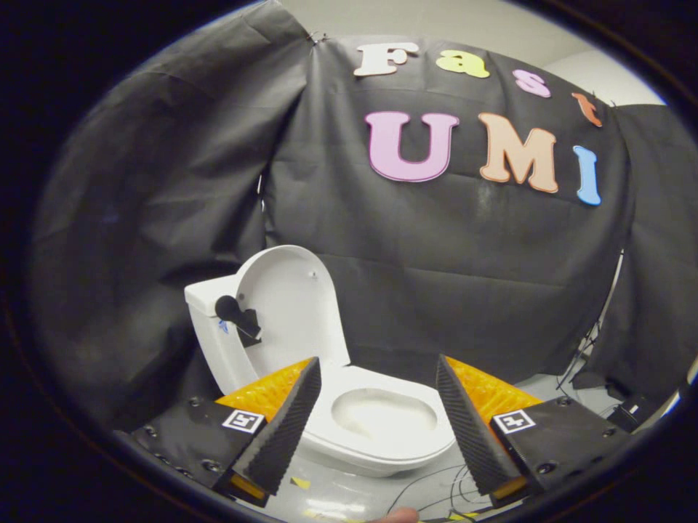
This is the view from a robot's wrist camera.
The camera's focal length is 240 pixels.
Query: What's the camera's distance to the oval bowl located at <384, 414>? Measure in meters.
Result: 0.497 metres.
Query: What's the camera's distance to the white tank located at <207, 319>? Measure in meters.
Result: 0.373 metres.
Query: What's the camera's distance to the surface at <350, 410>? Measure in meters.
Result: 0.520 metres.
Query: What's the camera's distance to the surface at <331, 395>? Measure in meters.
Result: 0.516 metres.
